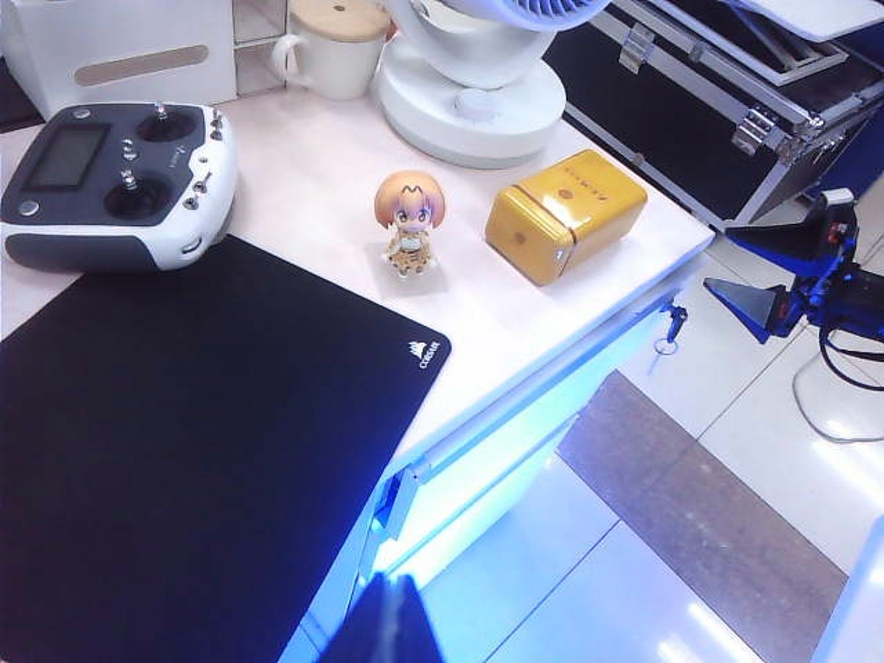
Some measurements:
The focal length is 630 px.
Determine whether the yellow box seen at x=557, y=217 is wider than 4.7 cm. yep
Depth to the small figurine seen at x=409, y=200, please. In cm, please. Estimated at 47.3 cm.
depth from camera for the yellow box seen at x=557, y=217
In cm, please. The yellow box seen at x=557, y=217 sits about 54.5 cm away.
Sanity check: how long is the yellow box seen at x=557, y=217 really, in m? Estimated 0.145 m.
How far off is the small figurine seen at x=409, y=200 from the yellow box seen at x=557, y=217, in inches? That's roughly 5.6 in.
